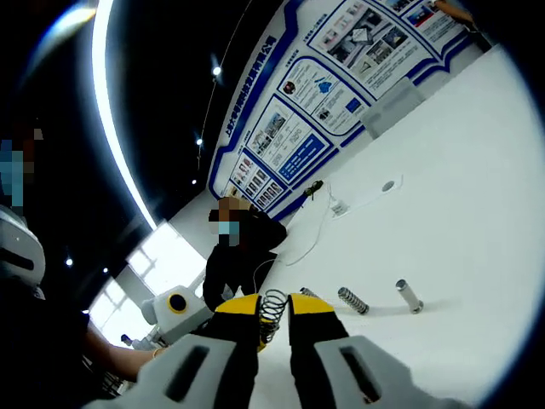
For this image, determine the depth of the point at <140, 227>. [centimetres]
About 383.7 cm.
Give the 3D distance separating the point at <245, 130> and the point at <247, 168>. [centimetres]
About 81.4 cm.
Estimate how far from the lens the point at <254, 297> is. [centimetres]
About 9.8 cm.
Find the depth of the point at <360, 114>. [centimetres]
About 169.0 cm.
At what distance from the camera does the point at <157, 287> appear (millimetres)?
About 3595 mm.
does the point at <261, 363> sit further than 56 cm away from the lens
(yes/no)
No.
